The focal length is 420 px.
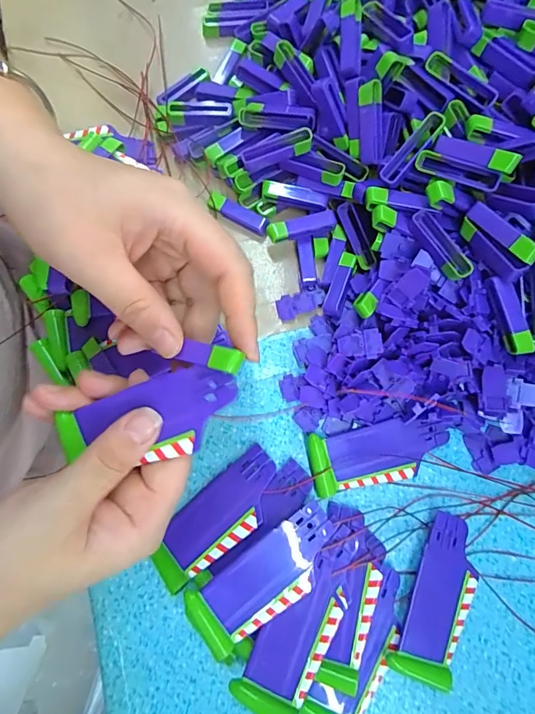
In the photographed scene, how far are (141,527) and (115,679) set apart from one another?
133 mm

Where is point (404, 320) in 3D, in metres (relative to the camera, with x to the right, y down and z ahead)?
(0.082, -0.023, 0.244)

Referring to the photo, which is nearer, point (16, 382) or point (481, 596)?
point (481, 596)

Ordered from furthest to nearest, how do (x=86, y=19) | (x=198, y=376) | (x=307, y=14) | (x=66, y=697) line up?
(x=66, y=697)
(x=86, y=19)
(x=307, y=14)
(x=198, y=376)

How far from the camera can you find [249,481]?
26.2cm

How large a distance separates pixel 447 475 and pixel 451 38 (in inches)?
10.66

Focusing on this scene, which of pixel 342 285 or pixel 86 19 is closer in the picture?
pixel 342 285

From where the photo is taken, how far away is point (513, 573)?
26.0cm

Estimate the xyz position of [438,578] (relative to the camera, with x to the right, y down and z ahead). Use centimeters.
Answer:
(10.1, 12.9, 25.3)

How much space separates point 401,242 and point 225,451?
0.173 meters

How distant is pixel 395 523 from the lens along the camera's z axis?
10.42 inches

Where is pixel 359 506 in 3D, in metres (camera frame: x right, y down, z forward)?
(0.058, 0.092, 0.266)

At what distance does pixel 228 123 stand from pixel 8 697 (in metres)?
0.763

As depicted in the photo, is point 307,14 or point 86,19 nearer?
point 307,14

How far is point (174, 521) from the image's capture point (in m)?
0.261

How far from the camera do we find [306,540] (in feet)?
0.809

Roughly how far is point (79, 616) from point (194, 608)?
0.555 meters

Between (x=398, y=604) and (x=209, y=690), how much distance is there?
4.70 inches

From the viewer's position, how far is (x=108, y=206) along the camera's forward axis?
6.70 inches

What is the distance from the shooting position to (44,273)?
248mm

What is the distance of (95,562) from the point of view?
0.176 m

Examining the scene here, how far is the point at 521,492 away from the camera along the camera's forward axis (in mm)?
263

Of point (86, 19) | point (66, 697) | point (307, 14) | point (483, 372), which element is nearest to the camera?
point (483, 372)
